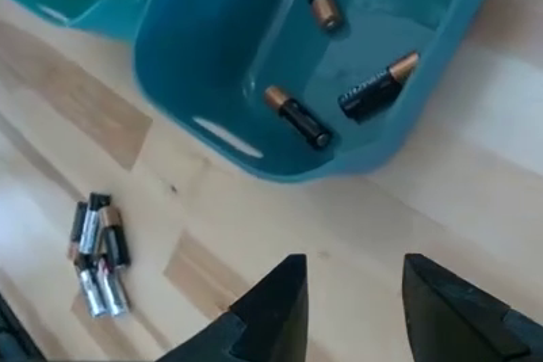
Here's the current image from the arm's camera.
fingertip offset to the copper-topped dark battery located at <294, 113> (millimeters; use signs: + is left and up and forward): (19, 14, 161)
the dark copper-ended battery located at <327, 12> approach-axis distance ahead of gripper (millimeters): 178
Cam view up-or-down from the gripper's centerline for the dark copper-ended battery located at <327, 12>: up
